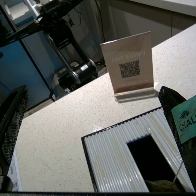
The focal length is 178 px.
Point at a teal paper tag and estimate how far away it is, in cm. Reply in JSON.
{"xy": [189, 119], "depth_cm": 9.1}
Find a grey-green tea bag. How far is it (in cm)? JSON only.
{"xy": [161, 185], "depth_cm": 17.0}
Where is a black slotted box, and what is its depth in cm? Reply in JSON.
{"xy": [111, 157], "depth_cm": 20.3}
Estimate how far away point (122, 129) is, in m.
0.224
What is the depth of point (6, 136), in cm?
8.9
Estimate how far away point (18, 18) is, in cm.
145.9
